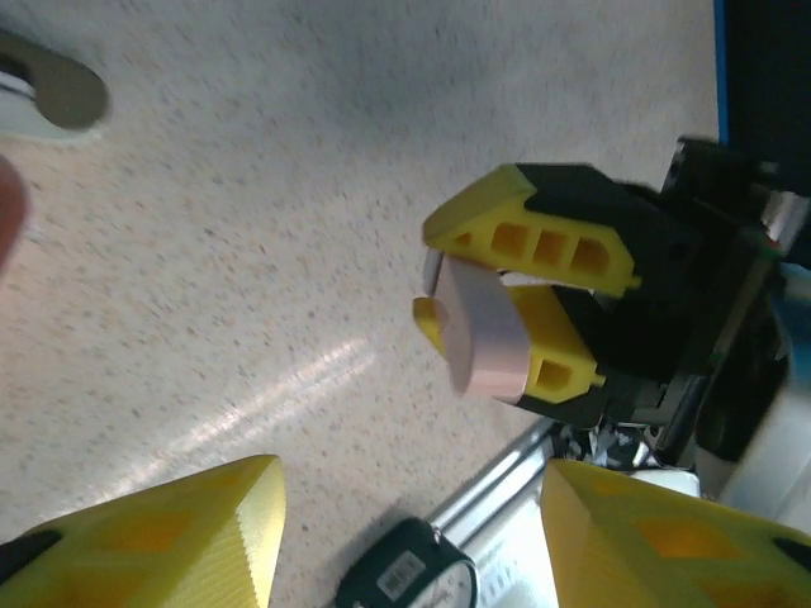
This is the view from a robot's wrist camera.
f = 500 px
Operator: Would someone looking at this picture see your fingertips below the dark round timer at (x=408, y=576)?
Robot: no
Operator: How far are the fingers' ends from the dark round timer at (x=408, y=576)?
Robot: 10.4 inches
